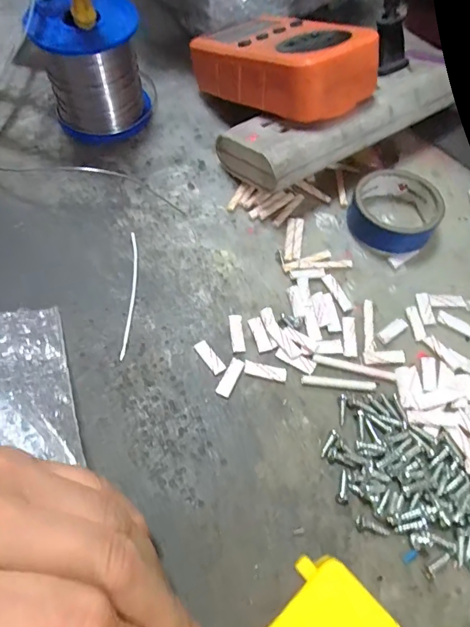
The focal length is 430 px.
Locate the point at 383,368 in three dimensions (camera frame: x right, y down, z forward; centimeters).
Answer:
(7.6, 2.8, 22.1)

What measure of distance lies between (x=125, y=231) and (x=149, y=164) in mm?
57

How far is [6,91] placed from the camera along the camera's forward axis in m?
0.314

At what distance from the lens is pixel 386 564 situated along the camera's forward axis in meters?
0.181

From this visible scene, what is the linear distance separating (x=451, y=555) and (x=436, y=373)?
8.2cm

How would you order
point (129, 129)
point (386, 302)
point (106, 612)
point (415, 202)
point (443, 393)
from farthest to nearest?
point (129, 129), point (415, 202), point (386, 302), point (443, 393), point (106, 612)

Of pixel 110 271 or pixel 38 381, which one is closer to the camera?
pixel 38 381

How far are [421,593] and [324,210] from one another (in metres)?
0.205

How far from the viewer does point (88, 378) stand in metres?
0.216

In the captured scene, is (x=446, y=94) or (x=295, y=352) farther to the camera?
(x=446, y=94)

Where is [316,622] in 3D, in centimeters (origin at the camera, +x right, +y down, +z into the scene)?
(2.3, 8.9, 12.4)

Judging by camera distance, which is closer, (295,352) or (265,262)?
(295,352)

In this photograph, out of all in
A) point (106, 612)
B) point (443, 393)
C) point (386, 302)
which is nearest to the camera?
point (106, 612)

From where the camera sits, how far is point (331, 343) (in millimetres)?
227

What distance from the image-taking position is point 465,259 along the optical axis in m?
0.259

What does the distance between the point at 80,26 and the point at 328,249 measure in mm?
196

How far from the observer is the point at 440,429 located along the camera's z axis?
0.206m

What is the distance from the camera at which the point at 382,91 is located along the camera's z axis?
0.270 meters

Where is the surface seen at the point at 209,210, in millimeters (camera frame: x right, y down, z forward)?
(-16, -65, 270)

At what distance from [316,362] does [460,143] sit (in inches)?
7.97

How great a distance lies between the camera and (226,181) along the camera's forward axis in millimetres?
285

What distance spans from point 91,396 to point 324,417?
114 mm

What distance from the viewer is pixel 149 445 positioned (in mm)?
201
